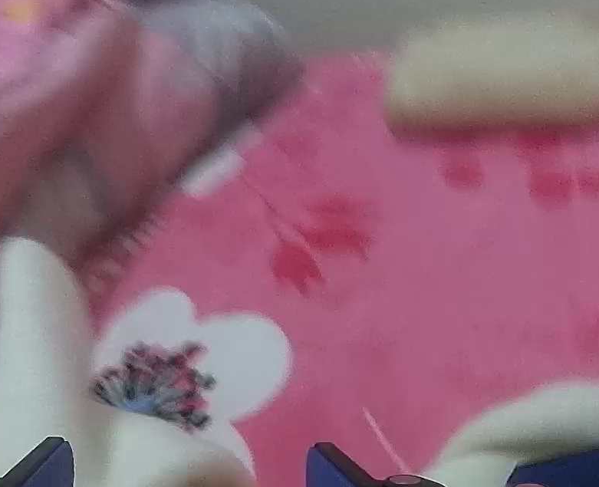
Estimate depth: the surface at 505,143.
a: 48.5 cm
b: 10.8 cm
c: 17.8 cm
d: 29.4 cm
-> a
How far off is the folded beige cloth at pixel 502,72 from whoever took this picture?
a: 48.5 cm
b: 83.6 cm
-> a
Please tell me whether the surface at 134,325 or the surface at 86,222 is farther from the camera.
a: the surface at 86,222
b: the surface at 134,325
-> a
